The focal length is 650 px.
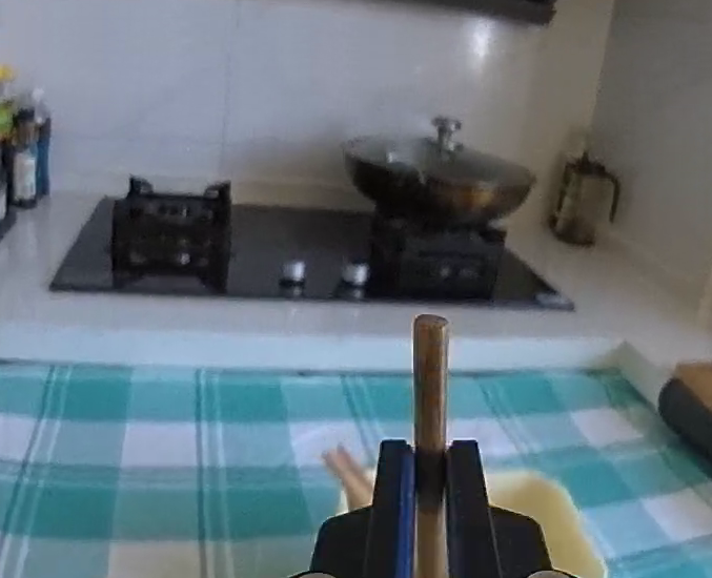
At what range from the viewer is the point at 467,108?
1301mm

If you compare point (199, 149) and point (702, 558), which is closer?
point (702, 558)

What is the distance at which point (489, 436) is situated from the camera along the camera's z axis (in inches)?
28.22

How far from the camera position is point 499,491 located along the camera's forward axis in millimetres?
449

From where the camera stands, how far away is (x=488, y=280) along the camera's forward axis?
3.302 ft

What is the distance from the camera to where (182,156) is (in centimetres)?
122.6

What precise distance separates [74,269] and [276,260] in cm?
30.4

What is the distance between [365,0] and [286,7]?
0.504ft

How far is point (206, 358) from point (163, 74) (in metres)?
0.662

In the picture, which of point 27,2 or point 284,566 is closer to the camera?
point 284,566

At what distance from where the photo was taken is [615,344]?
870 millimetres

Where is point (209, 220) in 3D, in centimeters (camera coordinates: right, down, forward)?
(-22.3, -10.4, 96.9)

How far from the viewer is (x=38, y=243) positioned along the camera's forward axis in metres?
0.920

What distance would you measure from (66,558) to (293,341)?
1.252 feet

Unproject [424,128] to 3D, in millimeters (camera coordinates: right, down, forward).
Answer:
(137, -329, 1301)

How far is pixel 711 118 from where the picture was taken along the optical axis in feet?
3.199

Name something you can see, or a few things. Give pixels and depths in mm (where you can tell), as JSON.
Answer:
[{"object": "teal checked cloth", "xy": [90, 471], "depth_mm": 571}, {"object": "dark brown chopstick", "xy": [429, 398]}]

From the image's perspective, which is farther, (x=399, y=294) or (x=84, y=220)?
(x=84, y=220)
